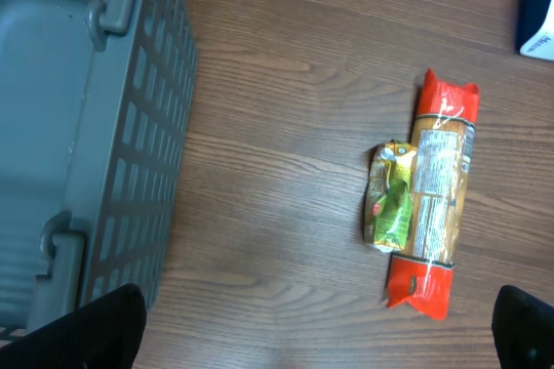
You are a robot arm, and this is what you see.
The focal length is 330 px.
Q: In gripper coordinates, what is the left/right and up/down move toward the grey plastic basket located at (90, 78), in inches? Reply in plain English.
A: In the gripper's own frame, pointing the fingers straight at the grey plastic basket located at (90, 78) calls for a shift of 4.6 inches to the left and 1.8 inches up.
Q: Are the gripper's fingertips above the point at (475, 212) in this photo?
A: No.
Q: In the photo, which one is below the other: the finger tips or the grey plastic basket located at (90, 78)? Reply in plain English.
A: In the photo, the finger tips are below the grey plastic basket located at (90, 78).
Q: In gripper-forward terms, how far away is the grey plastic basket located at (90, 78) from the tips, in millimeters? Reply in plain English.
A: The approach depth from the fingertips to the grey plastic basket located at (90, 78) is about 109 millimeters.
